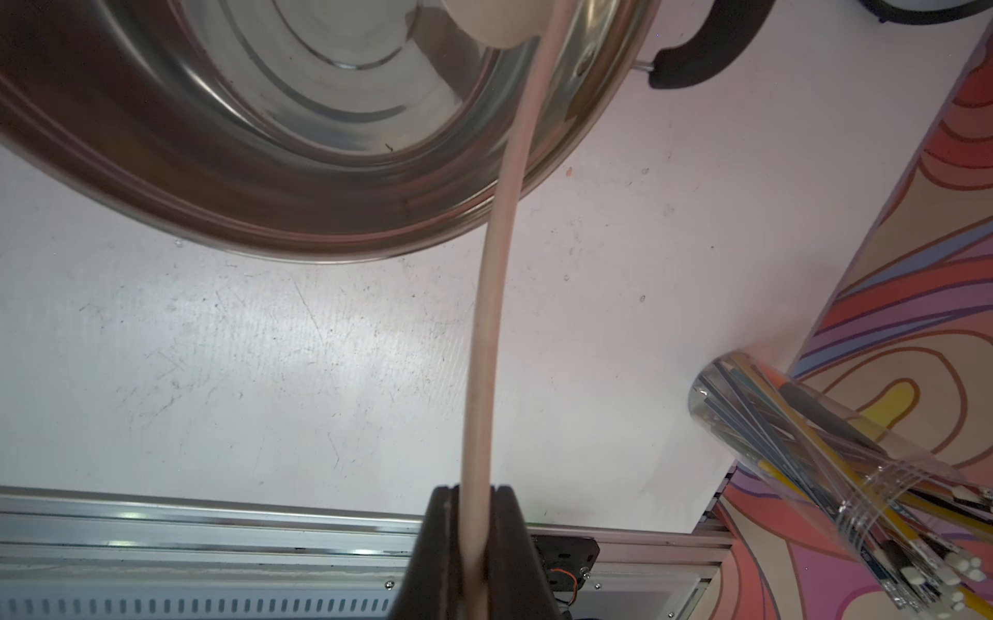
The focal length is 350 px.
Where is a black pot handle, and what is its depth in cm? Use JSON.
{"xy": [684, 65], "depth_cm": 13.5}
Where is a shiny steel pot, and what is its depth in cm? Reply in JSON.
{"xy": [298, 130], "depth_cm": 21.8}
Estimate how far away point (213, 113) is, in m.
0.194
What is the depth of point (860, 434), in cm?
25.1
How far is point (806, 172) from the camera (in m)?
0.299
